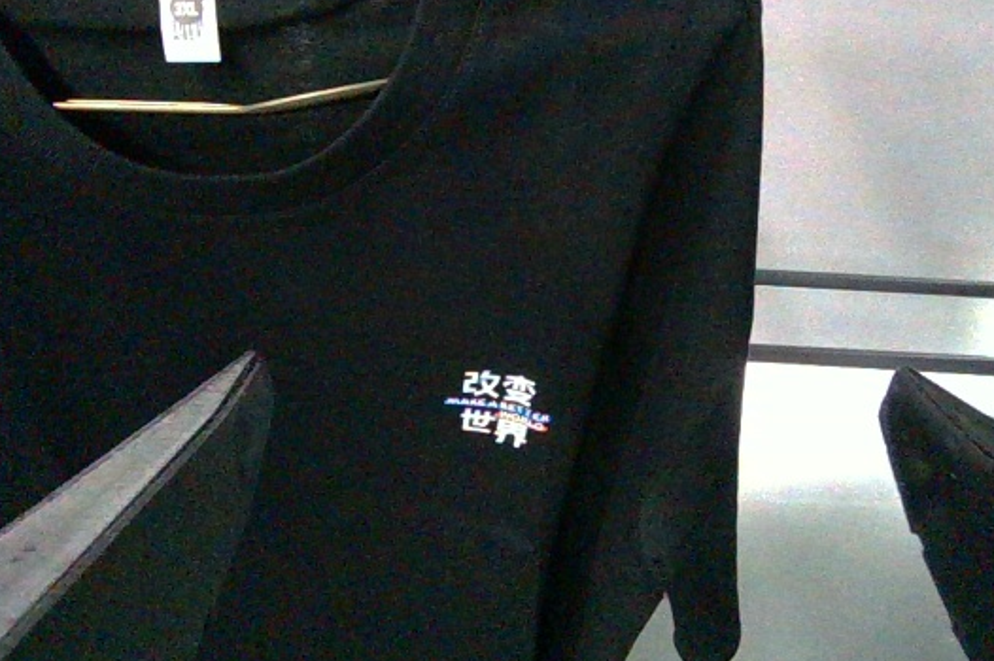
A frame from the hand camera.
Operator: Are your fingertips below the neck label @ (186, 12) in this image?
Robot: Yes.
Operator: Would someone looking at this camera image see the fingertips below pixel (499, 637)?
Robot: No.
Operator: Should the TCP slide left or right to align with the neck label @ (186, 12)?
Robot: I'm going with left.
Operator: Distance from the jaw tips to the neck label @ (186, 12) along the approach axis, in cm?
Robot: Still 18.6 centimetres.
